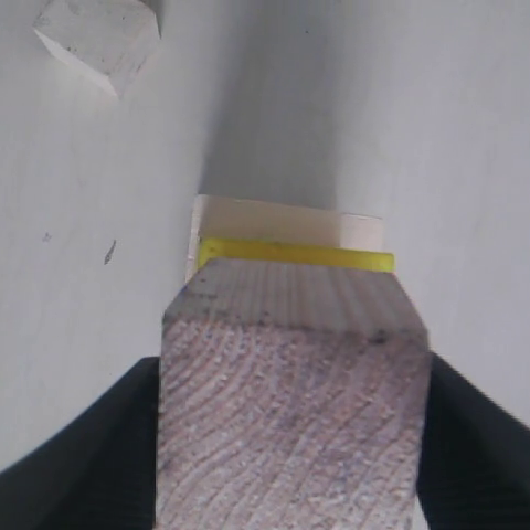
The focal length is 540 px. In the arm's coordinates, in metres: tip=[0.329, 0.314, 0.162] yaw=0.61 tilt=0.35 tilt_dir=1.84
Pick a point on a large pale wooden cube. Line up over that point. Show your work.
Large pale wooden cube: at (106, 39)
Spot straight below the gripper: (286, 396)
Gap right in the image ~ -0.064 m
Gap up in the image ~ 0.124 m
Image right, in the arm's axes = (cos(yaw), sin(yaw)) = (cos(0.61), sin(0.61)) = (0.820, 0.573)
Image up, in the arm's axes = (-sin(yaw), cos(yaw)) = (-0.573, 0.820)
Move = gap right * image right + gap up * image up = -0.064 * (0.820, 0.573) + 0.124 * (-0.573, 0.820) = (-0.124, 0.065) m
Goal = tip + move = (0.329, 0.314) + (-0.124, 0.065) = (0.205, 0.379) m
Length of the move = sqrt((-0.124)**2 + 0.065**2) = 0.140 m
Lined up before moving (within 0.02 m)? 0.140 >= 0.02, so no
